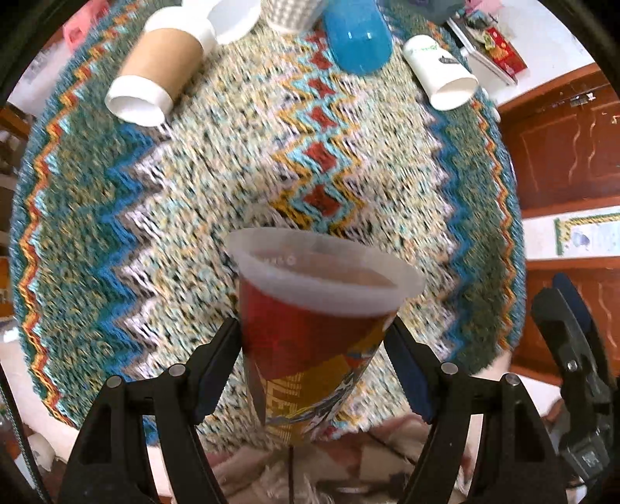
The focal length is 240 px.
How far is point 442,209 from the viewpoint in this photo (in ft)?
0.718

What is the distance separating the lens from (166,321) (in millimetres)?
146

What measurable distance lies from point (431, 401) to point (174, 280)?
166 mm

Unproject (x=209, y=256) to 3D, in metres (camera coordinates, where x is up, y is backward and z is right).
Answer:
(0.002, -0.158, -0.071)

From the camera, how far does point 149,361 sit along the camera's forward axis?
14.0 centimetres

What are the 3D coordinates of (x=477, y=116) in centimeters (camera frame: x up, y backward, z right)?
(23.1, -26.2, 27.0)

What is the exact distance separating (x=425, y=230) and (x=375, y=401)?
17.1 cm

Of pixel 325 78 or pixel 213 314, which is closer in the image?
pixel 213 314

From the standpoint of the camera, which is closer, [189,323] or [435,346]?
[189,323]

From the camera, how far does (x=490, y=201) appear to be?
0.250m

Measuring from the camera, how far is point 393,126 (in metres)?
0.207

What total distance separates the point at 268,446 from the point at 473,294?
0.879ft

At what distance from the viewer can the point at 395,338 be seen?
0.096 metres

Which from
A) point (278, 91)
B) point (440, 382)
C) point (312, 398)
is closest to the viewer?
point (440, 382)

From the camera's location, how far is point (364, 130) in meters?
0.196

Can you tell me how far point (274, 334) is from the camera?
0.281 feet

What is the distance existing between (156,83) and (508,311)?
0.476m

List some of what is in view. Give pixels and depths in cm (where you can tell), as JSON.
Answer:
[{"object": "bench", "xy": [216, 186], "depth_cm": 16.0}, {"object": "translucent plastic lid", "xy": [323, 294]}]
